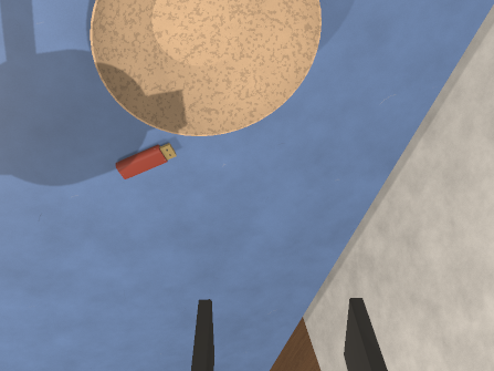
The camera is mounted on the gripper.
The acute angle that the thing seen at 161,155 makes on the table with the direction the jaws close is 19 degrees.
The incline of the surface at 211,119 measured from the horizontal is 47 degrees.
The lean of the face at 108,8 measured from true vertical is 44 degrees.
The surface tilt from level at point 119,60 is 42 degrees.
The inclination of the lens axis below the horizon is 45 degrees.
